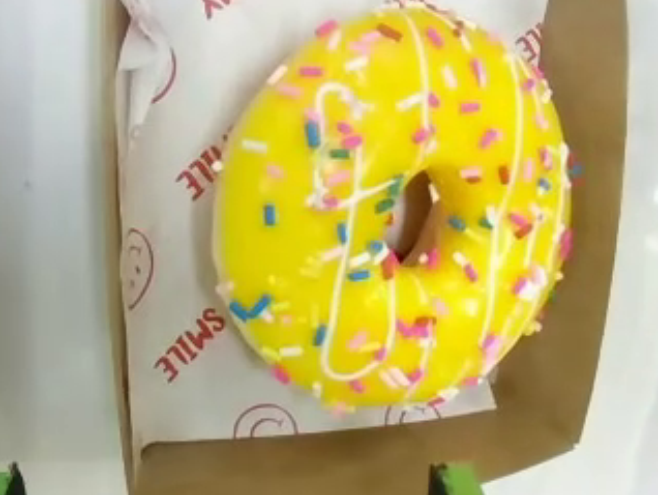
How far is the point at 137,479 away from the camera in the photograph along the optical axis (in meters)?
0.17

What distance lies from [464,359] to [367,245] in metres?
0.04

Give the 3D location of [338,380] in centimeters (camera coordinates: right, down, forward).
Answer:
(0.2, 2.9, 16.5)

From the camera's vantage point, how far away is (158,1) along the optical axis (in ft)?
0.52

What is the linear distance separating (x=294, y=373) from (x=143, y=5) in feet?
0.29

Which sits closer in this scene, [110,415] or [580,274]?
[110,415]

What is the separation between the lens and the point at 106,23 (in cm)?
14.1

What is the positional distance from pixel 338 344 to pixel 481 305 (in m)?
0.04

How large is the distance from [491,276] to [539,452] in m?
0.06

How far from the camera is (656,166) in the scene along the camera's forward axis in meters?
0.25

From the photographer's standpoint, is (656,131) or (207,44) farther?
(656,131)

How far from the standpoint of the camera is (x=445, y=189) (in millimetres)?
170

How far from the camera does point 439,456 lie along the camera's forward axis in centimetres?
19.6

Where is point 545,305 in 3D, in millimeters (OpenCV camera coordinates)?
(61, 16, 205)

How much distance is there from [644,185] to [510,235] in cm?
10.2

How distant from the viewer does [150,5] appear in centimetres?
15.7

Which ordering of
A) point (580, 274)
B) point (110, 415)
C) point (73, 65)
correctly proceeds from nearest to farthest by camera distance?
point (73, 65) → point (110, 415) → point (580, 274)

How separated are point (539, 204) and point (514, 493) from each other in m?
0.12

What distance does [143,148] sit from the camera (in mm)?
163

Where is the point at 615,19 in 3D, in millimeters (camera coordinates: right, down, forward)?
(77, -59, 181)

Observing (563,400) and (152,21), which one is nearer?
(152,21)

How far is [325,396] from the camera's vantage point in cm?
16.8

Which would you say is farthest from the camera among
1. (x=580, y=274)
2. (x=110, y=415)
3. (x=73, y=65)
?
(x=580, y=274)
